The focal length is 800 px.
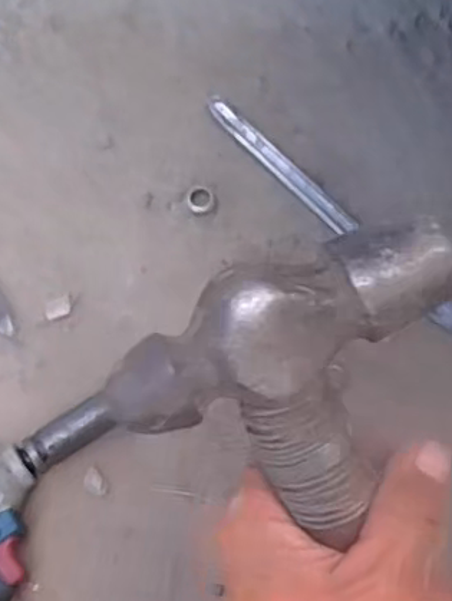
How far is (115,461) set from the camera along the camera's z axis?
1.879 feet

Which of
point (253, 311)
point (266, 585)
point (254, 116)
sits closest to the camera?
point (253, 311)

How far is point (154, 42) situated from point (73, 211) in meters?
0.172

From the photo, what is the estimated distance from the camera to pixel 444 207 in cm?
62.5

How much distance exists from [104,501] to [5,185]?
0.866 feet

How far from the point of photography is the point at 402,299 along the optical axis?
266mm

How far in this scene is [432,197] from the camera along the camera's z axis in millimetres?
629

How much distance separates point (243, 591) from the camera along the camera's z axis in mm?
288

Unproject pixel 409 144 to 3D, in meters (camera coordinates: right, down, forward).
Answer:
(0.148, -0.126, 0.651)

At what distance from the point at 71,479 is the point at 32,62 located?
0.363 m

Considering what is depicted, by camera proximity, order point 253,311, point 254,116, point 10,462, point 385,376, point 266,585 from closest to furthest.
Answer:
point 253,311 < point 266,585 < point 10,462 < point 385,376 < point 254,116

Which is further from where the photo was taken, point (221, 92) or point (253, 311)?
point (221, 92)

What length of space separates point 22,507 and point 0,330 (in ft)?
0.438

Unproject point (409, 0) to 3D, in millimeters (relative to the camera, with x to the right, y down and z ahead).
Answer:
(157, -257, 691)

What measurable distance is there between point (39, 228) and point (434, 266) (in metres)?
0.427

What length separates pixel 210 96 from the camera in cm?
66.1

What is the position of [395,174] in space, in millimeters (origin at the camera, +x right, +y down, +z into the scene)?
(134, -100, 639)

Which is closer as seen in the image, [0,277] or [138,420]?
[138,420]

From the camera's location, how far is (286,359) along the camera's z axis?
26.1 cm

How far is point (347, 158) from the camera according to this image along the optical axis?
0.649 metres

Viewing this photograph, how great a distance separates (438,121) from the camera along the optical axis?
65.5 cm

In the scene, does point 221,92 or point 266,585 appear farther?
point 221,92

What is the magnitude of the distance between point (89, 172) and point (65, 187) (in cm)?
2.3
